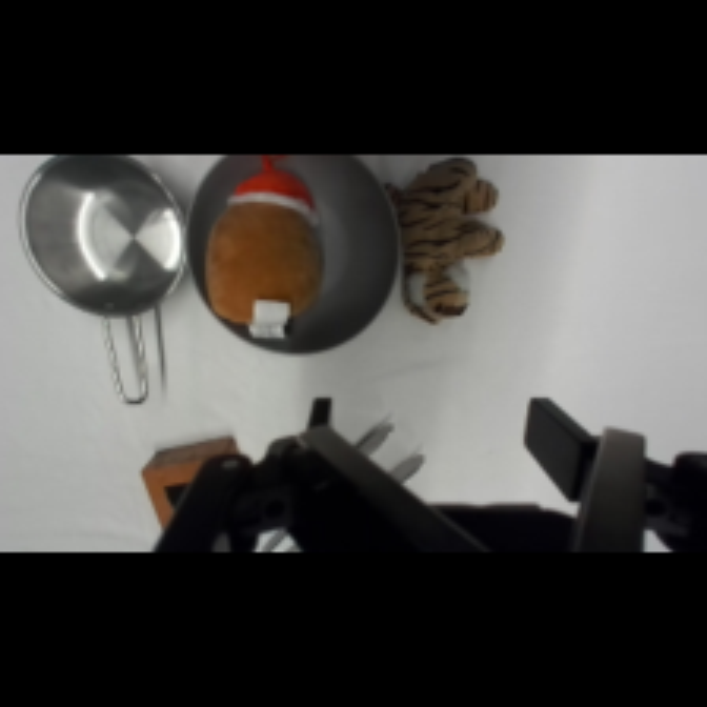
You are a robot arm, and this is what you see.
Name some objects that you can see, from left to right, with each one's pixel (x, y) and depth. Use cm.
- stainless steel pot: [105, 235]; 36.2 cm
- brown plush toy: [263, 254]; 29.4 cm
- tiger plush toy: [437, 216]; 32.2 cm

